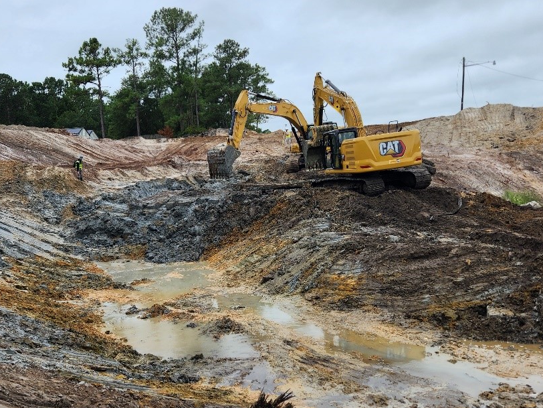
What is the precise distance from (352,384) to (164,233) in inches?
410

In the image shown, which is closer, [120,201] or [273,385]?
[273,385]

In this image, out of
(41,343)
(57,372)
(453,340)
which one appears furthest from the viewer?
(453,340)

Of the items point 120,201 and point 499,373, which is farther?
point 120,201

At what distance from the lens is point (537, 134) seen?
30.3 m

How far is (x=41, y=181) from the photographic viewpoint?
64.7ft

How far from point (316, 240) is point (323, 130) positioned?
7.43 m

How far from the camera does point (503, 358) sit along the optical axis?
6.79m

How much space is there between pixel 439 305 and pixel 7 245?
33.0ft

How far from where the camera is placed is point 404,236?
11192mm

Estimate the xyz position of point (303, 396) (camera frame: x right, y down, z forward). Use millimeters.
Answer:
(351, 2102, 5526)

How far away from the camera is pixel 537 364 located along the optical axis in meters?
6.57

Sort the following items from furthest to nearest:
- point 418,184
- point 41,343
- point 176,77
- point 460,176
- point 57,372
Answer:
1. point 176,77
2. point 460,176
3. point 418,184
4. point 41,343
5. point 57,372

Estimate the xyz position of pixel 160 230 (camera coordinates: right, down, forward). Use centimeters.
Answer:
(-344, 81, 1562)

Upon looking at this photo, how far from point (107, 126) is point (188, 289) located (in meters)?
54.5

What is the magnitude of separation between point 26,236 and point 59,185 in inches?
262

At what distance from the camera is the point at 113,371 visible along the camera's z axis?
588 centimetres

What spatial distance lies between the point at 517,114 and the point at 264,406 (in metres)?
33.4

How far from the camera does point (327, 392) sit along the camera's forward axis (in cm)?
566

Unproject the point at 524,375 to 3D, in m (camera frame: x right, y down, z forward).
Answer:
(3.02, 2.05, 6.27)

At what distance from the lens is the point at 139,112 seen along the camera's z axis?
1998 inches

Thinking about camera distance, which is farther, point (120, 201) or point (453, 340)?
point (120, 201)

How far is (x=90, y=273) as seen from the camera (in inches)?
478
